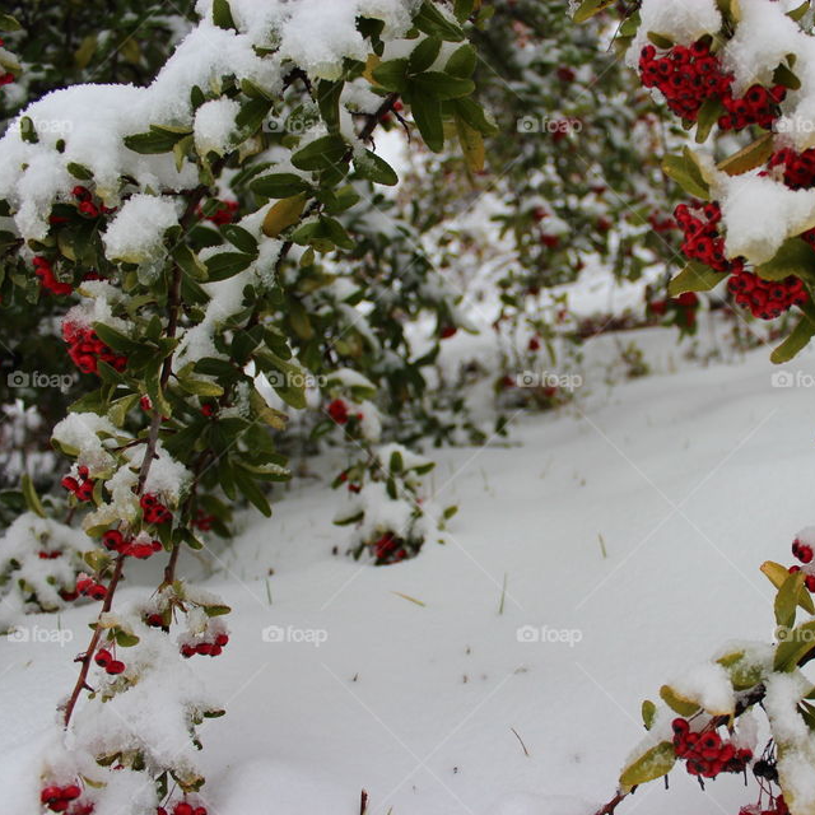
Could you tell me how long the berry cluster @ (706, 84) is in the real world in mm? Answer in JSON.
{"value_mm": 58}

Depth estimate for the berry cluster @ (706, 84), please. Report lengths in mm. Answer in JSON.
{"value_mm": 415}

